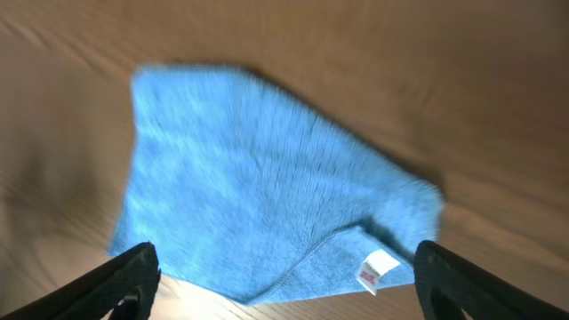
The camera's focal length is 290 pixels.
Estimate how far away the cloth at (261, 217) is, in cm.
28.4
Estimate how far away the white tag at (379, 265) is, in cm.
25.4
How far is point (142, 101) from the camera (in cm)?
28.7
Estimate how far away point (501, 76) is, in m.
0.234
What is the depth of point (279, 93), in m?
0.271
